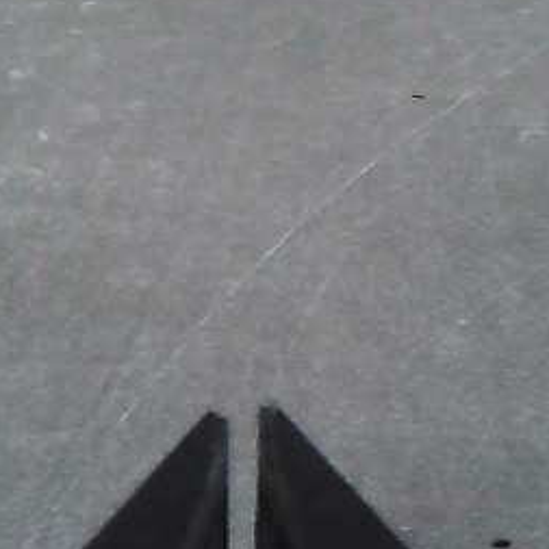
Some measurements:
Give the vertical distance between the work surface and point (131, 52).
Relative to the work surface, the height of point (131, 52) is 0.0 cm.
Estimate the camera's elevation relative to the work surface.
The camera is 21.0 cm above the work surface.
